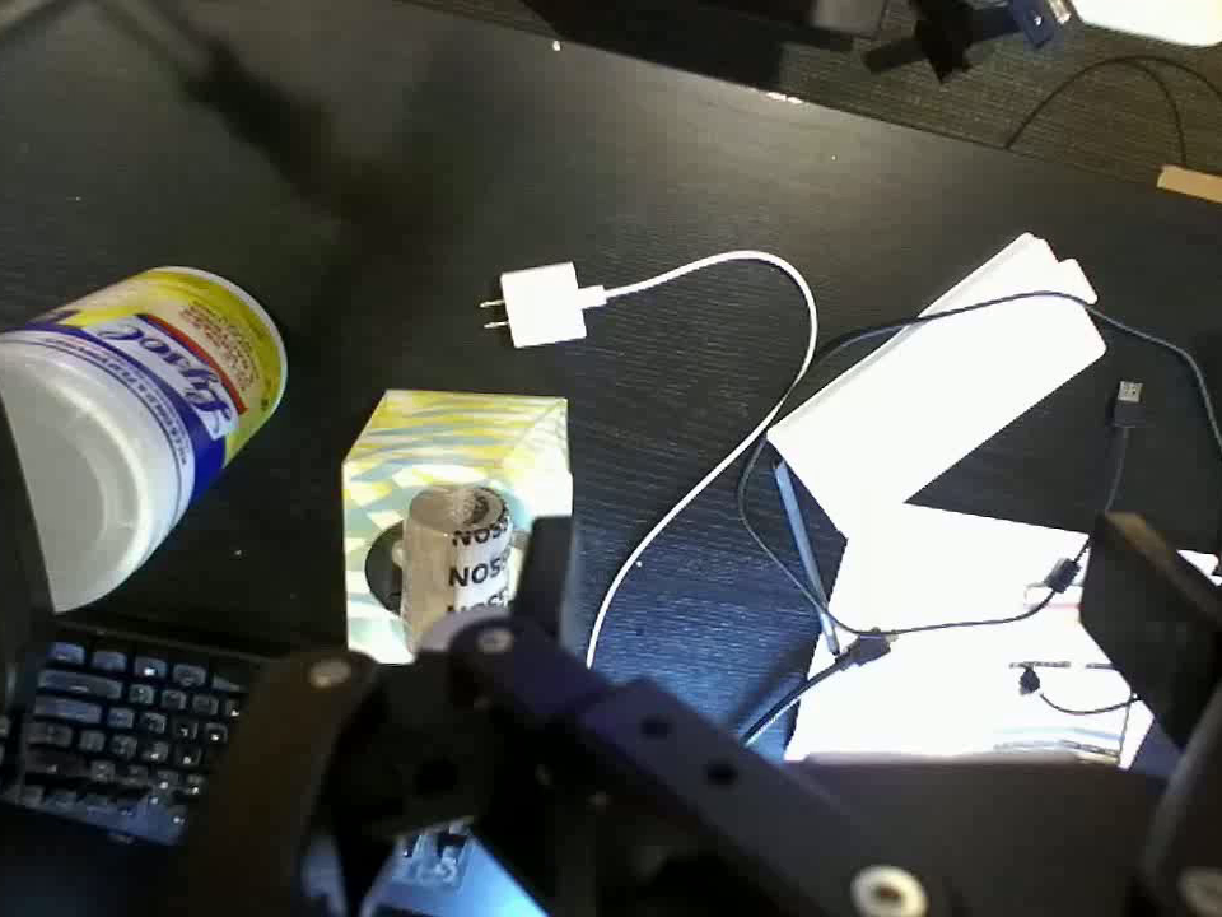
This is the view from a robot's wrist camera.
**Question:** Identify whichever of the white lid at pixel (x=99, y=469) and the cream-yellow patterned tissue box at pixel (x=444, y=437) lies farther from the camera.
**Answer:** cream-yellow patterned tissue box

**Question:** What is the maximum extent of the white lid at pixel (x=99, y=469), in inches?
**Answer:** 3.6

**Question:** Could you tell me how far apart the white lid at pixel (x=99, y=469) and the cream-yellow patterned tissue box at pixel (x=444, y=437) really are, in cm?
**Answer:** 16.8

